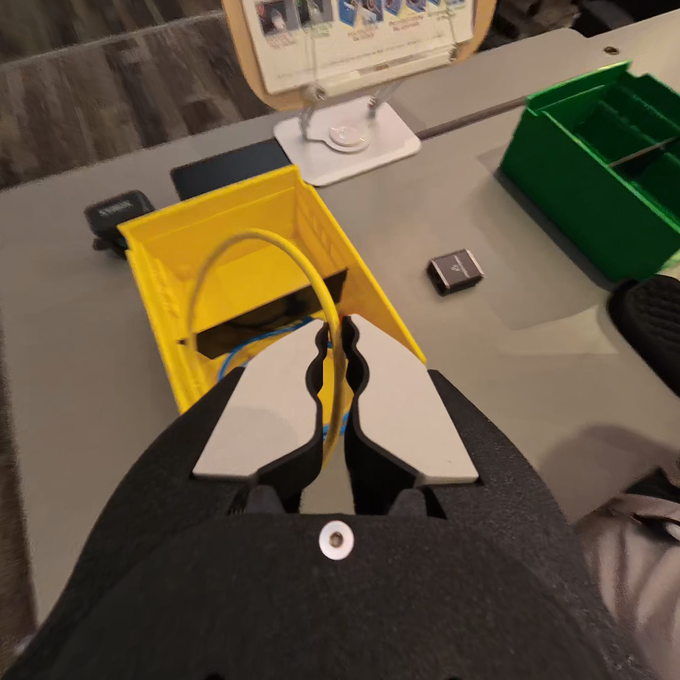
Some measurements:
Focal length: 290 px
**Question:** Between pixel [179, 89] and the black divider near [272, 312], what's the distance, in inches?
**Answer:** 84

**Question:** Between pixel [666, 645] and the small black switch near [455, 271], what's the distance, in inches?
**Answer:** 16

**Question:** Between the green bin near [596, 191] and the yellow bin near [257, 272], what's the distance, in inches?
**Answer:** 19

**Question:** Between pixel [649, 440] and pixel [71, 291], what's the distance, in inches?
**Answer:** 30

